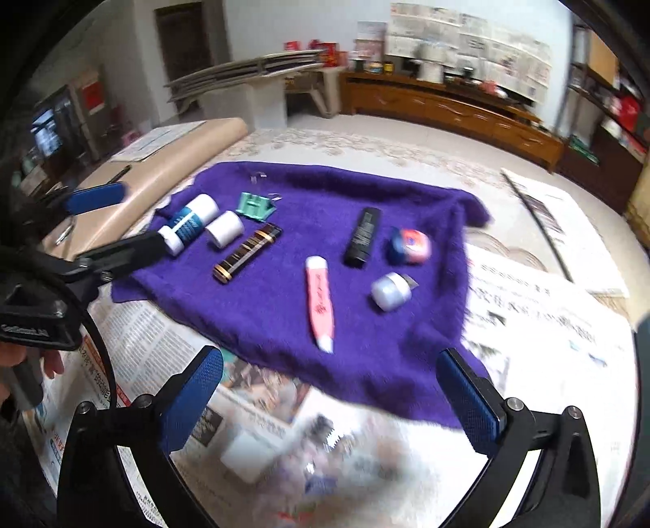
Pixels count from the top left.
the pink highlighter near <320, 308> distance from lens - 18.5 cm
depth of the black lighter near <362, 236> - 23.0 cm
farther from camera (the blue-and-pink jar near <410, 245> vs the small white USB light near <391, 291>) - the blue-and-pink jar
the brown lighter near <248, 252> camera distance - 22.8 cm
